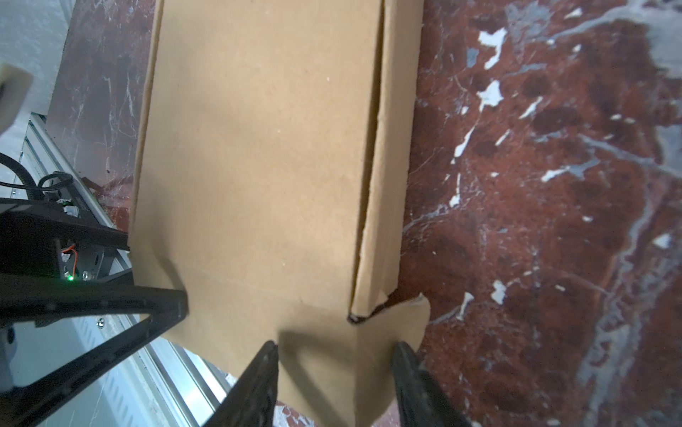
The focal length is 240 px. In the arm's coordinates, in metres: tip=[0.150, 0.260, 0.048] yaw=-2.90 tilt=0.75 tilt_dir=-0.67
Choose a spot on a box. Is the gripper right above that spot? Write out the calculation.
Box: at (278, 107)
Where the gripper would land: (329, 352)
Error right in the picture ≈ -0.016 m
Error up in the picture ≈ 0.093 m
Picture right, in the arm's axes = (cos(yaw), sin(yaw)) = (cos(-2.90), sin(-2.90)) = (-0.971, -0.239)
Picture up, in the arm's axes = (-sin(yaw), cos(yaw)) = (0.239, -0.971)
Move = error right × picture right + error up × picture up = -0.016 × (-0.971, -0.239) + 0.093 × (0.239, -0.971) = (0.038, -0.086) m
Target = tip + move = (0.150, 0.260) + (0.038, -0.086) = (0.188, 0.174) m
Length of the move = √(0.038² + (-0.086)²) = 0.094 m
Lined up (within 0.02 m)? 0.094 ≥ 0.02, so no
